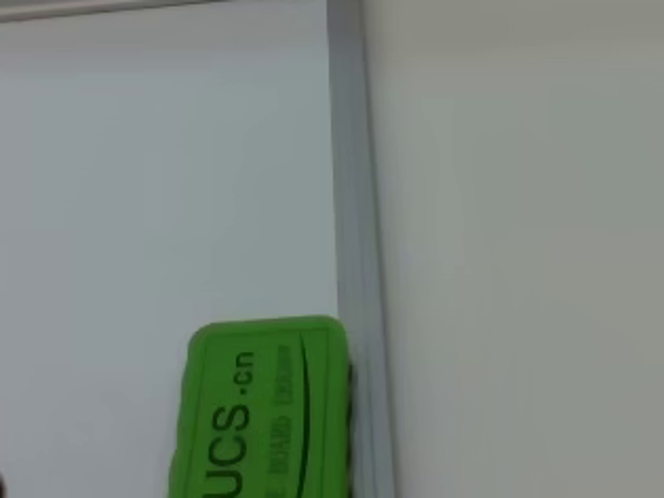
Query: So how far is the eraser at (260,469) from pixel (104,330) (mm)? A rough figure will do.
Result: 109
Query: what depth is the eraser at (260,469) at
(in mm) A rough figure will do.
Result: 422
Query: Between pixel (26,399) and pixel (553,241), how far is it (mm)? A rough figure will do.
Result: 210
Query: Calculate the distance from pixel (66,115) to pixel (226,353). (in mm) A rough figure will do.
Result: 181
Query: Looking at this photo, what's the depth of pixel (226,353) (mm)? A rough figure will do.
Result: 459
Query: distance from camera to pixel (553,241) (mm)? A rough figure will do.
Result: 512
Query: Tell me the distance from the camera to pixel (249,366). (in mm) A rough figure will do.
Result: 454
